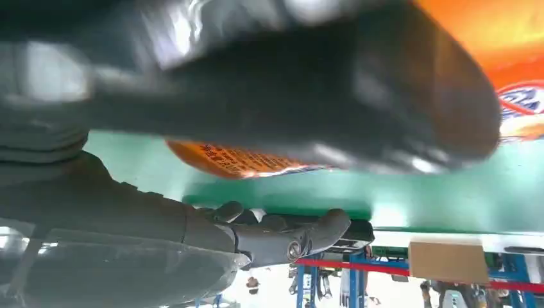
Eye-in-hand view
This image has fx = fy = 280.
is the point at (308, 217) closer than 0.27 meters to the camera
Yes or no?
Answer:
no
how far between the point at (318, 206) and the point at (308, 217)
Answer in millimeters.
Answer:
105 millimeters
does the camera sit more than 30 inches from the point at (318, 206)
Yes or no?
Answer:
no
